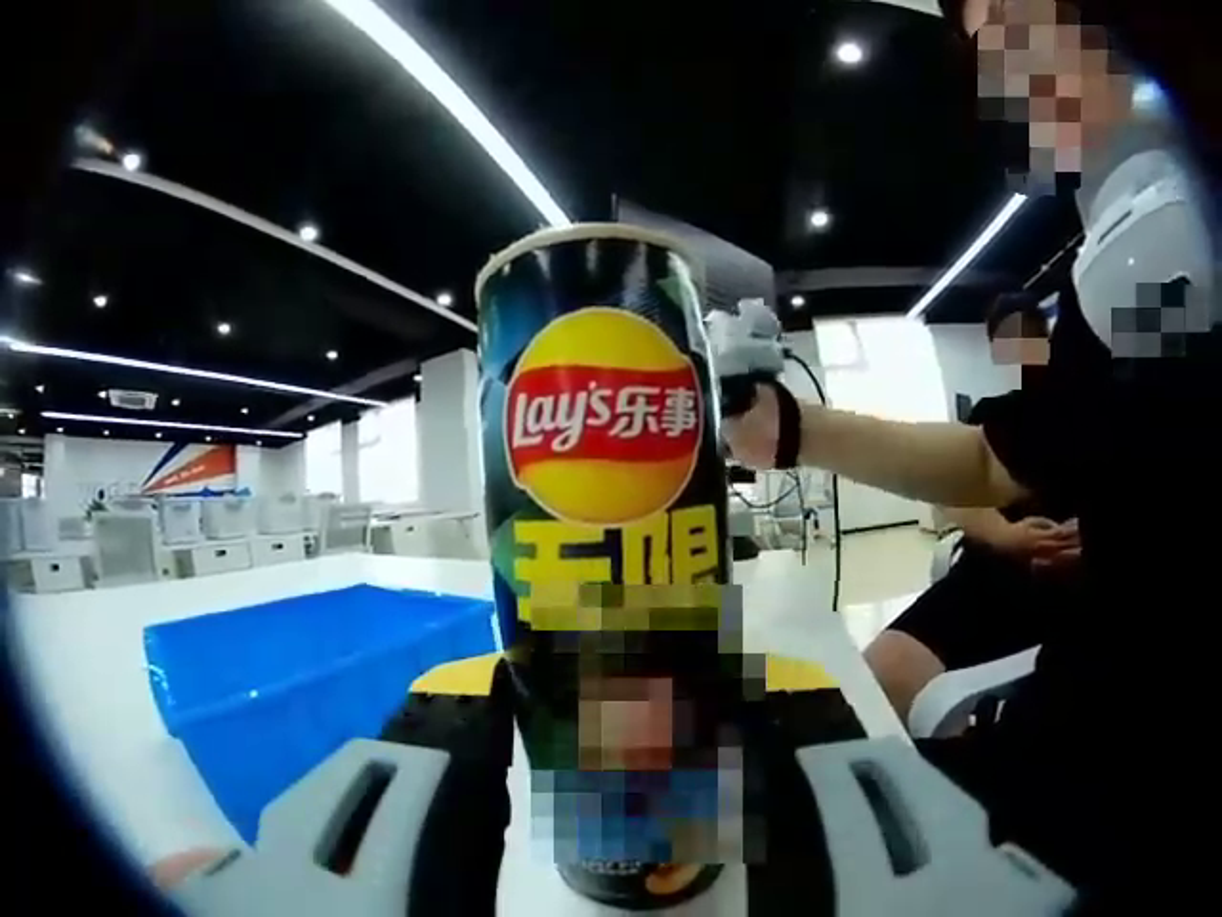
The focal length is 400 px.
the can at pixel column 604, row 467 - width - 6 centimeters.
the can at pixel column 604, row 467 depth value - 8 centimeters.
